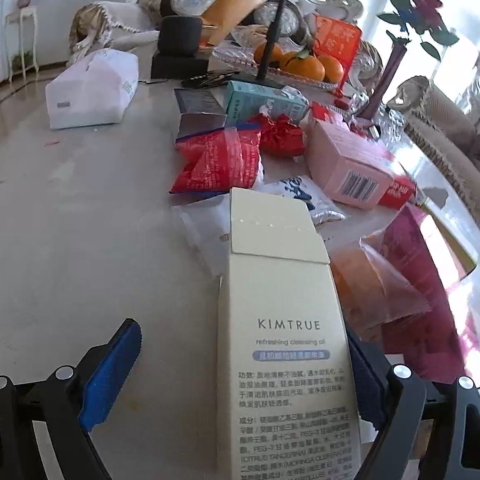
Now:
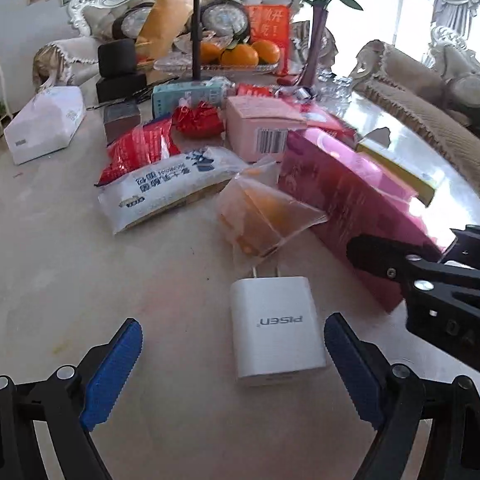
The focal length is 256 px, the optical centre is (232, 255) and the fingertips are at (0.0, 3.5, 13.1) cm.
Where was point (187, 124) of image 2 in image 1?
[269, 138]
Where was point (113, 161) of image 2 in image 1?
[193, 166]
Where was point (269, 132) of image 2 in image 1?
[358, 177]
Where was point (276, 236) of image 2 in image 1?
[385, 315]
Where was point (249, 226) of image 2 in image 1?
[369, 302]
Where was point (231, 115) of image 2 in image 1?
[321, 144]
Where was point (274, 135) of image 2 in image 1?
[361, 182]
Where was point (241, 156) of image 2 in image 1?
[326, 192]
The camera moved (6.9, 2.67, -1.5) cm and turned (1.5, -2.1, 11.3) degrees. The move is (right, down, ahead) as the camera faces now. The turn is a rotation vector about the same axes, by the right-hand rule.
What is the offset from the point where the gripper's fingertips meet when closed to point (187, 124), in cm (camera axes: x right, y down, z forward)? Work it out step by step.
Same point in image 1: (269, 138)
Lens distortion: too large to triangulate
Estimated depth ≈ 24.4 cm
Right of the camera ≈ -4.8 cm
Down from the camera ≈ -13.9 cm
Offset = (right, down, depth) - fingertips = (-4.8, -13.9, 24.4) - (0.0, 3.5, 13.1) = (-4.8, -17.4, 11.3) cm
Would the fingertips close on that exact spot? no
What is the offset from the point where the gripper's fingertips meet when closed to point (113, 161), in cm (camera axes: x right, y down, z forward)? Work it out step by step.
Same point in image 1: (193, 166)
Lens distortion: too large to triangulate
Estimated depth ≈ 18.9 cm
Right of the camera ≈ -10.0 cm
Down from the camera ≈ -7.9 cm
Offset = (right, down, depth) - fingertips = (-10.0, -7.9, 18.9) - (0.0, 3.5, 13.1) = (-10.0, -11.4, 5.8) cm
Would the fingertips close on that exact spot? no
